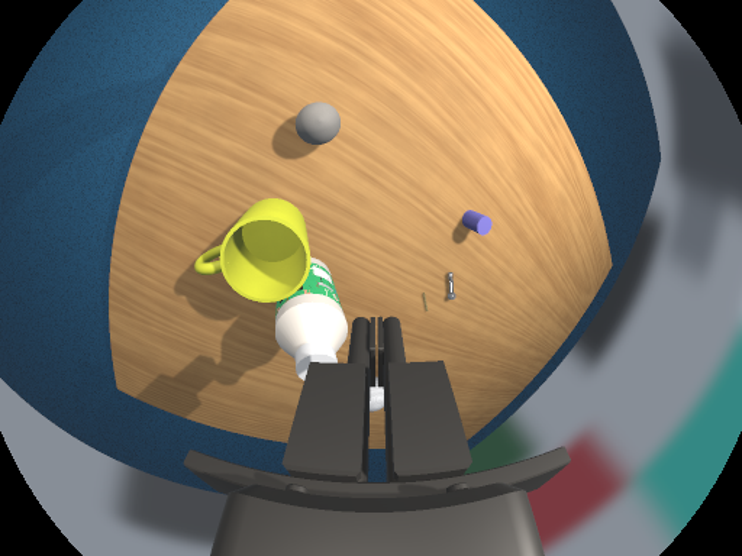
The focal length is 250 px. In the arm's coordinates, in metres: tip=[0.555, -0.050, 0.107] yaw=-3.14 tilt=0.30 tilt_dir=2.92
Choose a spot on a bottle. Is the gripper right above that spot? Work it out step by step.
Bottle: at (312, 320)
Where the gripper would land: (328, 232)
Error right in the image ≈ -0.029 m
Error up in the image ≈ -0.032 m
Image right, in the arm's axes = (cos(yaw), sin(yaw)) = (cos(-3.14), sin(-3.14)) = (-1.000, -0.002)
Image up, in the arm's axes = (-sin(yaw), cos(yaw)) = (0.002, -1.000)
Move = error right × image right + error up × image up = -0.029 × (-1.000, -0.002) + (-0.032) × (0.002, -1.000) = (0.029, 0.032) m
Goal = tip + move = (0.555, -0.050) + (0.029, 0.032) = (0.584, -0.018) m
Length of the move = √(0.029² + 0.032²) = 0.043 m
Lined up (within 0.02 m)? 0.043 ≥ 0.02, so no
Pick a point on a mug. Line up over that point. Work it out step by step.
Mug: at (263, 252)
Where the gripper would land: (328, 232)
Error right in the image ≈ -0.071 m
Error up in the image ≈ -0.011 m
Image right, in the arm's axes = (cos(yaw), sin(yaw)) = (cos(-3.14), sin(-3.14)) = (-1.000, -0.002)
Image up, in the arm's axes = (-sin(yaw), cos(yaw)) = (0.002, -1.000)
Move = error right × image right + error up × image up = -0.071 × (-1.000, -0.002) + (-0.011) × (0.002, -1.000) = (0.071, 0.011) m
Goal = tip + move = (0.555, -0.050) + (0.071, 0.011) = (0.626, -0.039) m
Length of the move = √(0.071² + 0.011²) = 0.072 m
Already lined up (within 0.02 m)? 0.072 ≥ 0.02, so no
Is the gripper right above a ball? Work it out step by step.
Ball: at (318, 123)
Where the gripper would land: (328, 232)
Error right in the image ≈ -0.007 m
Error up in the image ≈ 0.106 m
Image right, in the arm's axes = (cos(yaw), sin(yaw)) = (cos(-3.14), sin(-3.14)) = (-1.000, -0.002)
Image up, in the arm's axes = (-sin(yaw), cos(yaw)) = (0.002, -1.000)
Move = error right × image right + error up × image up = -0.007 × (-1.000, -0.002) + 0.106 × (0.002, -1.000) = (0.007, -0.106) m
Goal = tip + move = (0.555, -0.050) + (0.007, -0.106) = (0.562, -0.156) m
Length of the move = √(0.007² + (-0.106)²) = 0.106 m
Lined up (within 0.02 m)? 0.106 ≥ 0.02, so no
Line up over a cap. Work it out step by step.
Cap: at (477, 222)
Where the gripper would land: (328, 232)
Error right in the image ≈ 0.166 m
Error up in the image ≈ 0.006 m
Image right, in the arm's axes = (cos(yaw), sin(yaw)) = (cos(-3.14), sin(-3.14)) = (-1.000, -0.002)
Image up, in the arm's axes = (-sin(yaw), cos(yaw)) = (0.002, -1.000)
Move = error right × image right + error up × image up = 0.166 × (-1.000, -0.002) + 0.006 × (0.002, -1.000) = (-0.166, -0.006) m
Goal = tip + move = (0.555, -0.050) + (-0.166, -0.006) = (0.389, -0.056) m
Length of the move = √((-0.166)² + (-0.006)²) = 0.166 m
Already lined up (within 0.02 m)? 0.166 ≥ 0.02, so no
